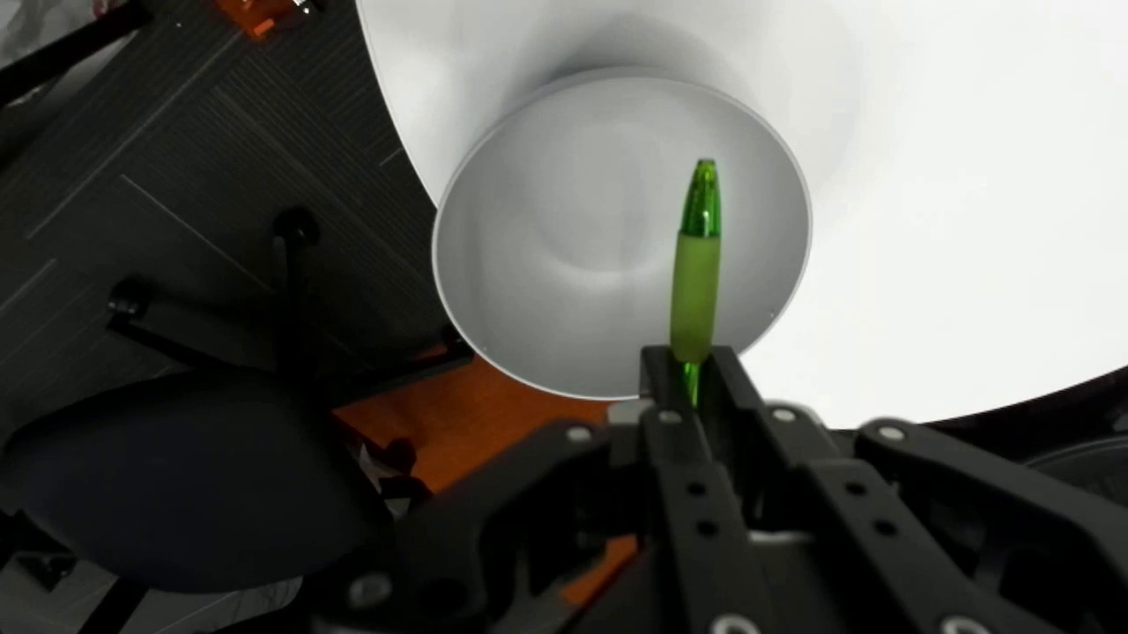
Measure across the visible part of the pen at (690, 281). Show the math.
Real span ≈ 1.1 cm
Edges: (672, 280), (718, 283)
Span in the image = √((718 − 672)² + (283 − 280)²) = 46 px
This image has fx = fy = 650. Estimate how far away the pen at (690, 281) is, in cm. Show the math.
Distance = focal length × real span ÷ span in the image = 650 × 1.1 ÷ 46 = 15.5 cm
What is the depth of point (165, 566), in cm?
104.0
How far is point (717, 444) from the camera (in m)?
0.152
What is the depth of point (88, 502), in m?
0.927
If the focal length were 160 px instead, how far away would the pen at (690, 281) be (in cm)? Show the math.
Distance = focal length × real span ÷ span in the image = 160 × 1.1 ÷ 46 = 3.8 cm
